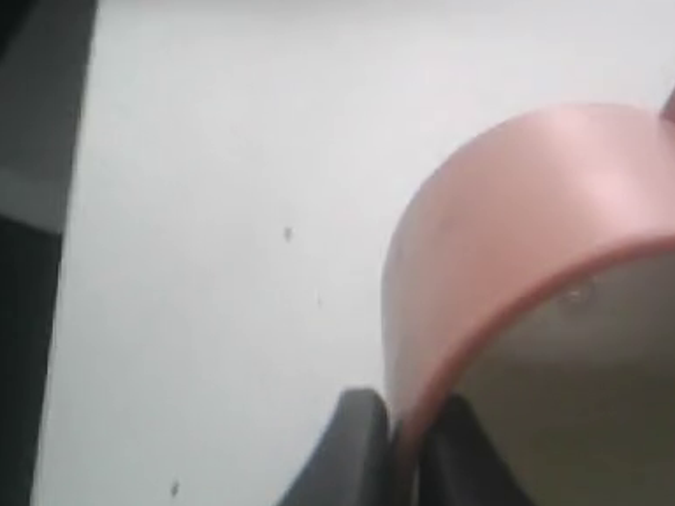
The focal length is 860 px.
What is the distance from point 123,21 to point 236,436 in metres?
0.188

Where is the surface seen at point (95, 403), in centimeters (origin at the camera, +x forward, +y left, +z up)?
(33.3, 8.9, -5.6)

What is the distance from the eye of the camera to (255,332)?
34.2cm

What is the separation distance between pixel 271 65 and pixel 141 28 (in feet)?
0.192

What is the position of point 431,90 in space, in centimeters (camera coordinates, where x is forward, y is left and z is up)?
(38.1, -4.2, 7.2)

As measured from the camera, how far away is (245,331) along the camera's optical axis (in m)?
0.343

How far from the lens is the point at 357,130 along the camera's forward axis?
373 mm

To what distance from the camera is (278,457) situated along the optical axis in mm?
325

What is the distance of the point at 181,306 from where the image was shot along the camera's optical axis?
1.136ft

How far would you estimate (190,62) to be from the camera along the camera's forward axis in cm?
38.4

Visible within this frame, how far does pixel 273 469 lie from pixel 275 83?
0.538 feet

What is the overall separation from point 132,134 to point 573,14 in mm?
206

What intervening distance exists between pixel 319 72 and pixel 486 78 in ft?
0.244

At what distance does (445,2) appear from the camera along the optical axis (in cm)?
39.8

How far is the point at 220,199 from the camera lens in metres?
0.362

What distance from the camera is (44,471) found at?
12.80 inches

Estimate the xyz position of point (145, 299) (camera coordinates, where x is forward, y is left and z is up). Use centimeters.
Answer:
(34.7, 7.5, -1.8)

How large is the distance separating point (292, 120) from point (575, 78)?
12.9 centimetres
